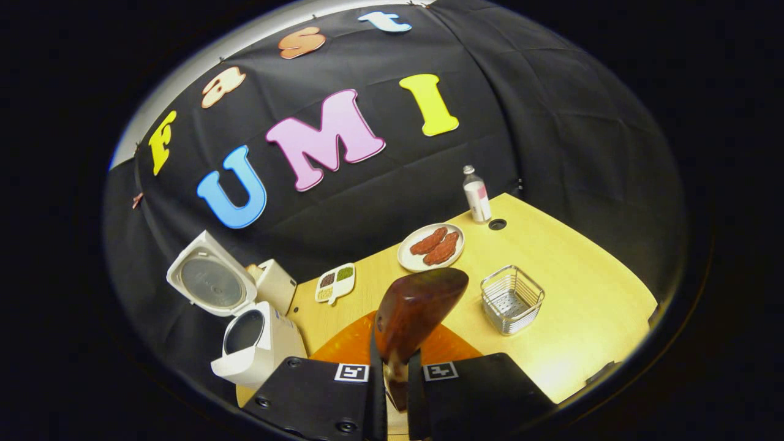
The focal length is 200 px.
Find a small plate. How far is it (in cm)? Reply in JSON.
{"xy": [412, 262], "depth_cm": 56.3}
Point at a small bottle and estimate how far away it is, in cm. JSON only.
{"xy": [474, 187], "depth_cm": 51.7}
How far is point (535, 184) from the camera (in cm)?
78.2
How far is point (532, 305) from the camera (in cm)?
26.1
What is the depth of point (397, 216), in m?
0.766
